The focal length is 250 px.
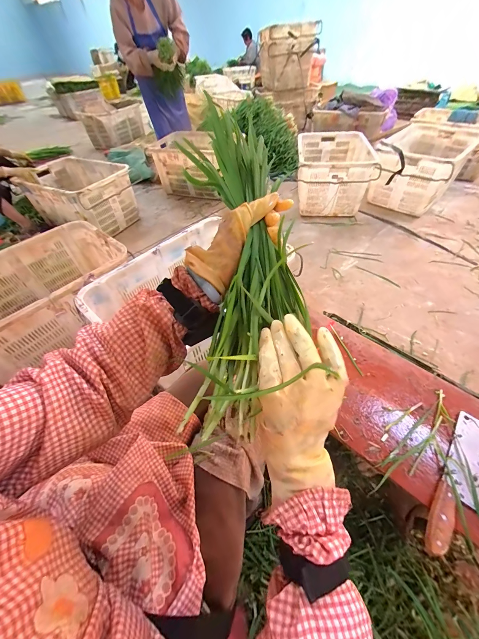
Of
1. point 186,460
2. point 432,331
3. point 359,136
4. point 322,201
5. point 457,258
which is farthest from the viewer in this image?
point 359,136

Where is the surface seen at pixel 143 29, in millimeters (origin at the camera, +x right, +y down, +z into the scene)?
(-630, -1903, 1641)

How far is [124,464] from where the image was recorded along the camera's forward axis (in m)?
0.371

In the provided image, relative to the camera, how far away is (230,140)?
31.9 centimetres

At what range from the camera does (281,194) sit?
2136 mm

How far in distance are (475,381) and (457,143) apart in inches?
75.72

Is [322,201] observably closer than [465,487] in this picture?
No

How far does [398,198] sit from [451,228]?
0.405 m

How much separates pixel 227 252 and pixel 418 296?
1.345m

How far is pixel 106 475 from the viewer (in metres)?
0.366

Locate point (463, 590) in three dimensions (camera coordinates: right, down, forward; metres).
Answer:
(0.555, 0.671, 0.620)

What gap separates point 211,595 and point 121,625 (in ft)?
0.650

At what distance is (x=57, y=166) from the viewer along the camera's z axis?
2.066m

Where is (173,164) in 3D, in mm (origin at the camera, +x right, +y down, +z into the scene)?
(-542, -1270, 2055)

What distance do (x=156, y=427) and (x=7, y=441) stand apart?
27.4cm

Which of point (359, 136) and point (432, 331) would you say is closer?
point (432, 331)

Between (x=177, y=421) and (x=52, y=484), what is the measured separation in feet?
0.643

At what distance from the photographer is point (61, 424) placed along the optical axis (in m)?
0.246

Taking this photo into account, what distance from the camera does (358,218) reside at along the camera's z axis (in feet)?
5.912

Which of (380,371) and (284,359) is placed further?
(380,371)

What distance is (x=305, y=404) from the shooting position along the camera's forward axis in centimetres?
22.2

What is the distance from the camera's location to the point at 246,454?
44.2 centimetres

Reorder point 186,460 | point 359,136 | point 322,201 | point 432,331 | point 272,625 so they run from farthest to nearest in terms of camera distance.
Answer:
1. point 359,136
2. point 322,201
3. point 432,331
4. point 186,460
5. point 272,625
